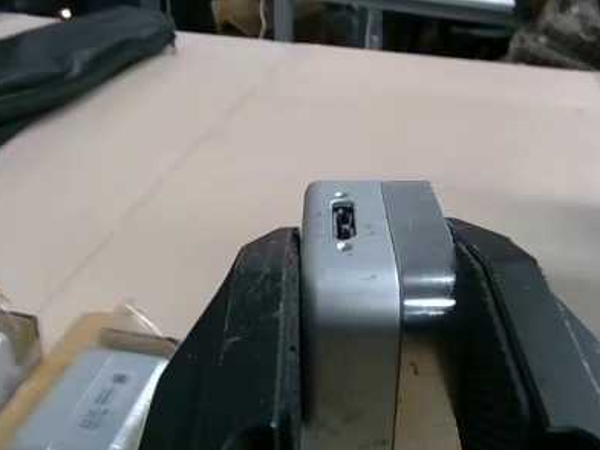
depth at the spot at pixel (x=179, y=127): 17 in
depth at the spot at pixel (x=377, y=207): 4 in
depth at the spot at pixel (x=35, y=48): 17 in
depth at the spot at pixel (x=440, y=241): 3 in
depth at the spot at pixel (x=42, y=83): 16 in
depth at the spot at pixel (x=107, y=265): 11 in
